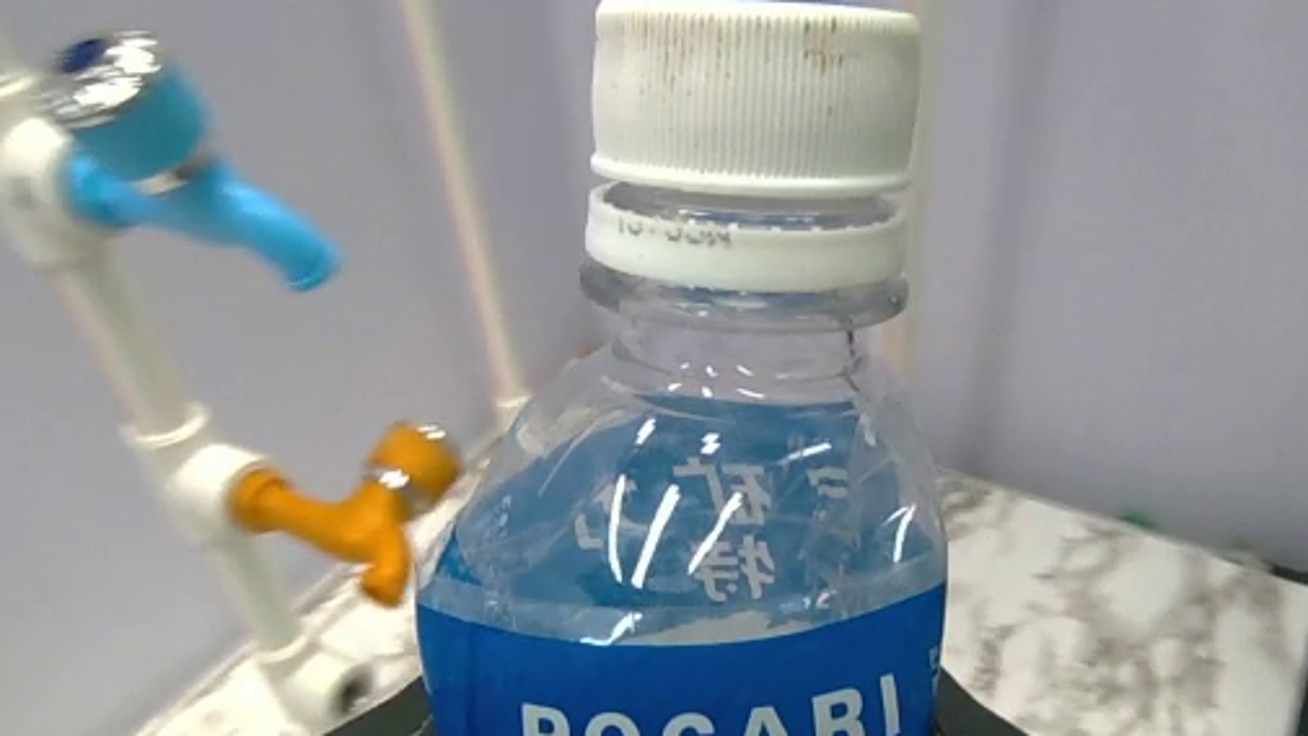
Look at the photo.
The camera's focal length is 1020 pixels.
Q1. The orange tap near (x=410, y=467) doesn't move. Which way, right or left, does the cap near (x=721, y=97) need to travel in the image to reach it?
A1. left

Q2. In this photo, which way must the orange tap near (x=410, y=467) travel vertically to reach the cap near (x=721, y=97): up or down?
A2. up

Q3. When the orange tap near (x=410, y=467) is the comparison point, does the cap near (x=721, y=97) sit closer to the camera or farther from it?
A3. closer

